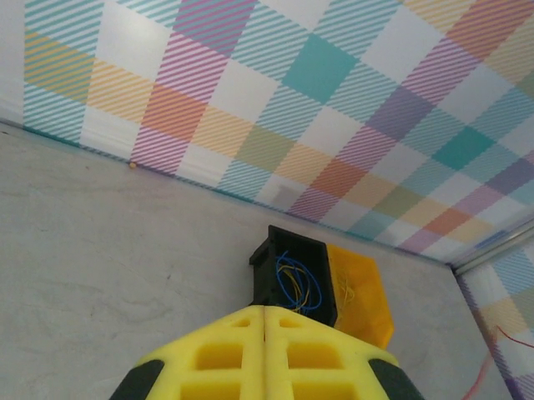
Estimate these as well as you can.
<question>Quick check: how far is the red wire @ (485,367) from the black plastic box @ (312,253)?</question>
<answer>52.2 centimetres</answer>
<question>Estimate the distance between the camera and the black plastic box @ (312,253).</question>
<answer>60.5 centimetres</answer>
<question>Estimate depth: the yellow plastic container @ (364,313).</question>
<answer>61.6 centimetres</answer>
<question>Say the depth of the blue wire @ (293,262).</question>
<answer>61.8 centimetres</answer>
